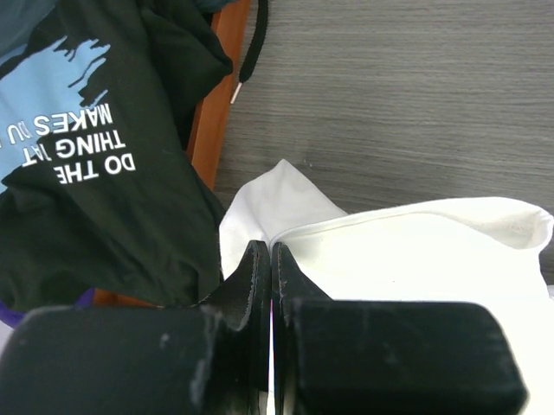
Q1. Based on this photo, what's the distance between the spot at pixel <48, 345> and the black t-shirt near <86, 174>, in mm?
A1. 229 mm

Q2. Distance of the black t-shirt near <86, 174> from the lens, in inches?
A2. 9.1 in

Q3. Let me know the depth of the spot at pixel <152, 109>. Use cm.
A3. 21.1 cm

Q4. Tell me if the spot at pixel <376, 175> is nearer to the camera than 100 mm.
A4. no

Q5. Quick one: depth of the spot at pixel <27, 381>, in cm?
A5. 3.0 cm

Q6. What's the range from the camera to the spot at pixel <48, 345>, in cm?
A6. 3.2 cm

